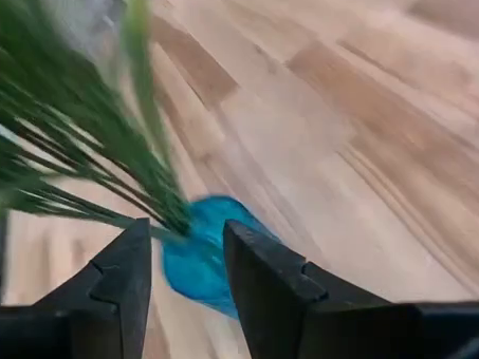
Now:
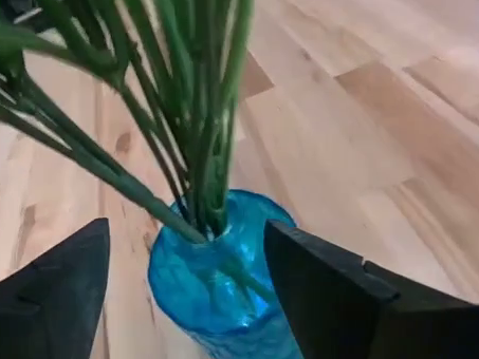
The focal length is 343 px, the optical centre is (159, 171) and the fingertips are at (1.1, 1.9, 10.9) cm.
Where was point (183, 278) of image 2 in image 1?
[186, 267]
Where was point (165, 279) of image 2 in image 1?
[175, 271]
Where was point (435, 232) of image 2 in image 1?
[374, 174]
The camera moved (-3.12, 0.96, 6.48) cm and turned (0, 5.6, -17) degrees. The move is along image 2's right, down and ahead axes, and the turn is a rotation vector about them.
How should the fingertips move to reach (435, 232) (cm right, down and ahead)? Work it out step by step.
In image 1: (374, 174)
Lens distortion: small
Without the rotation = (374, 174) rotated by (0, -5.6, 17) degrees = (321, 229)
Disparity in x = 321 - 435 = -114 px
Pixels from centre = 321 - 159 = 162 px
Depth = (focal length * move right - pixels from centre * move ahead) / disparity = (343 * (-3.12) - 162 * 6.48) / (-114) = (-1070.16 - 1049.76) / (-114) = -2119.92 / (-114) = 18.6 cm
Right of the camera ≈ 15.1 cm
Down from the camera ≈ 3.4 cm
Offset = (right, down, depth) - fingertips = (15.1, 3.4, 18.6) - (1.1, 1.9, 10.9) = (14.0, 1.5, 7.7) cm
Would the fingertips close on that exact spot? no
